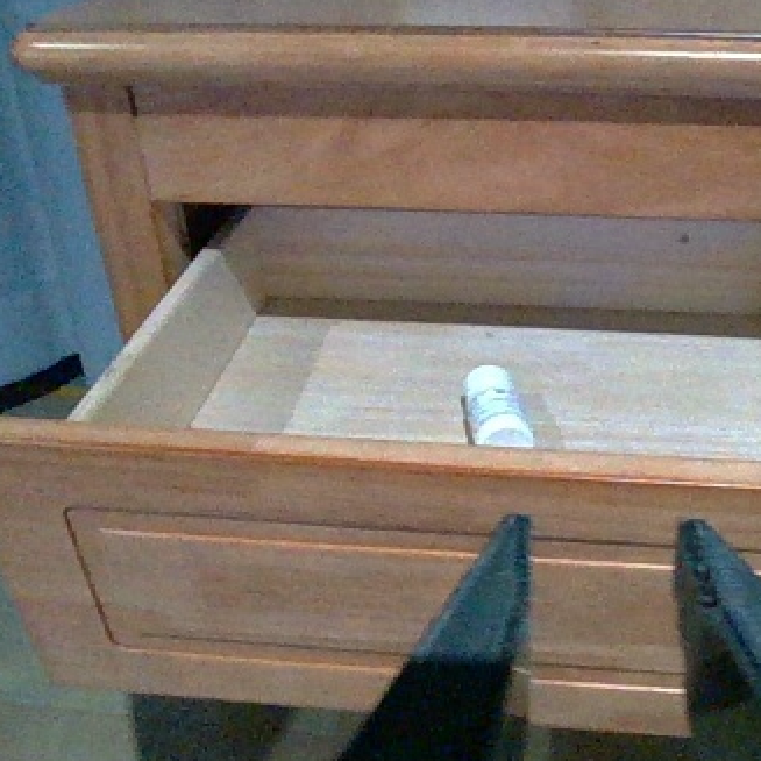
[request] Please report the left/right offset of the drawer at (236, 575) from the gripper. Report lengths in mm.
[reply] Left 117 mm.
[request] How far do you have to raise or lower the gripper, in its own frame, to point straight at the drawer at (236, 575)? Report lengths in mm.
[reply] Down 185 mm.
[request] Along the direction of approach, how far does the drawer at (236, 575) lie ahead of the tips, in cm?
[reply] About 19.3 cm.
